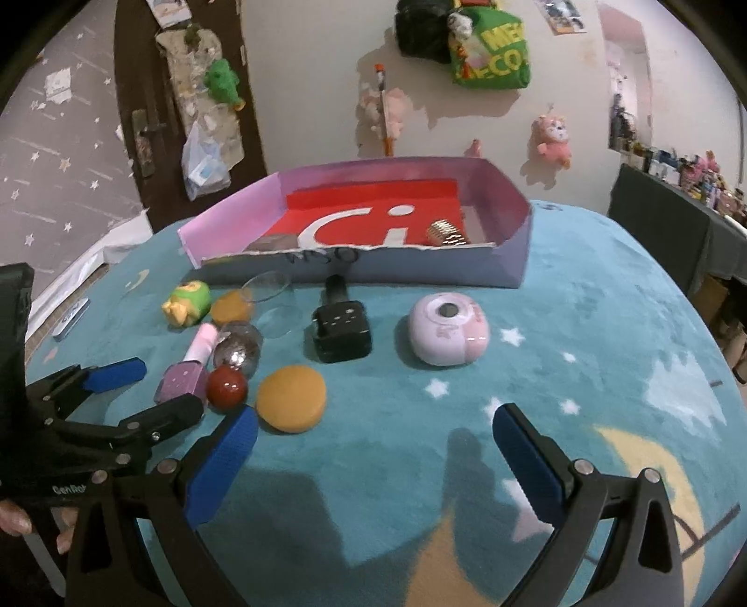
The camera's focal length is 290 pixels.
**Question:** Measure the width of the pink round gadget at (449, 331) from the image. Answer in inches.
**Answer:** Best guess: 1.8 inches.

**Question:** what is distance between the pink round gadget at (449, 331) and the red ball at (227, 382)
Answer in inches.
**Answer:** That's roughly 4.9 inches.

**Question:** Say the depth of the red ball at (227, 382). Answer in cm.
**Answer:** It's roughly 14.1 centimeters from the lens.

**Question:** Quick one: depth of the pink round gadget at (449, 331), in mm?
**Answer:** 148 millimeters from the camera.

